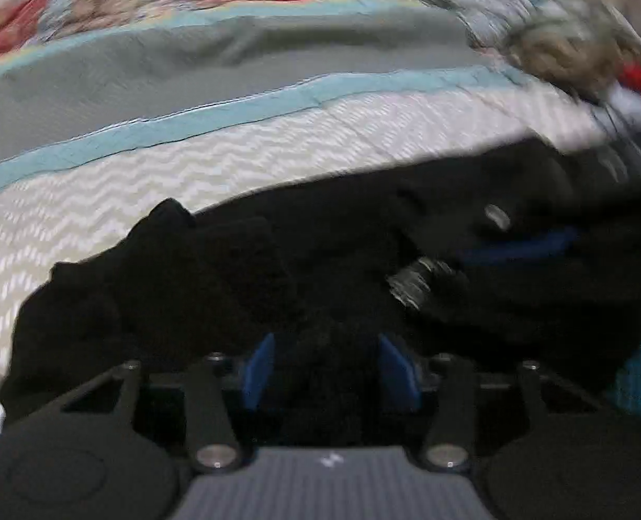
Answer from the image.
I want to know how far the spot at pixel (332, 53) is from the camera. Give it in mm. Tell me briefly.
577 mm from the camera.
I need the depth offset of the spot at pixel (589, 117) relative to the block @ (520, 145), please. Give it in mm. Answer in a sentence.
I don't see any block in this image.
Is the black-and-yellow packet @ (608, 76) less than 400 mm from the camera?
I'd need a view that shows the black-and-yellow packet, and this one doesn't.
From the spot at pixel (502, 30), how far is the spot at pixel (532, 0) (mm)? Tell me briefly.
Best guess: 162 mm.
